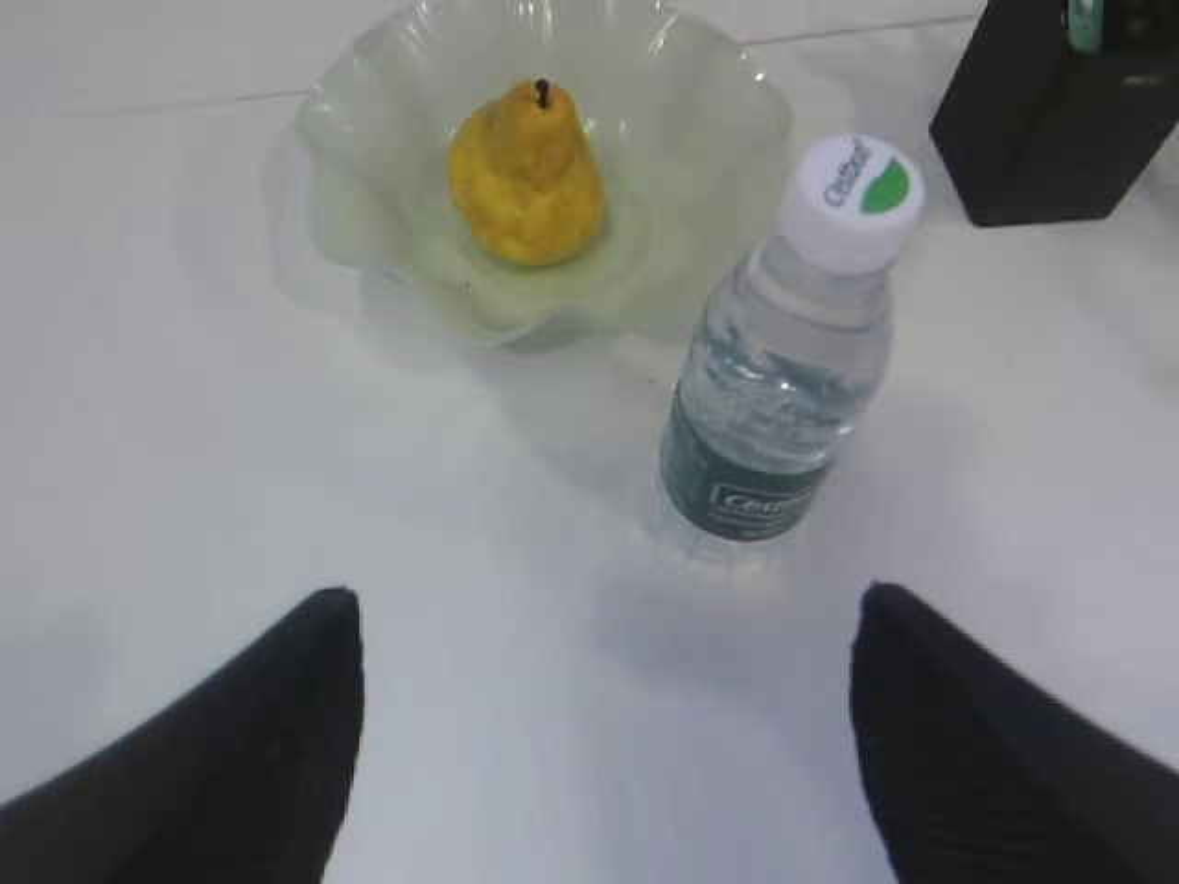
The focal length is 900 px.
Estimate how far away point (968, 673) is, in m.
0.093
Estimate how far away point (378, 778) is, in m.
0.310
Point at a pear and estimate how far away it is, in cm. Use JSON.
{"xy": [525, 172], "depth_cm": 37.4}
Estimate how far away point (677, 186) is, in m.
0.451
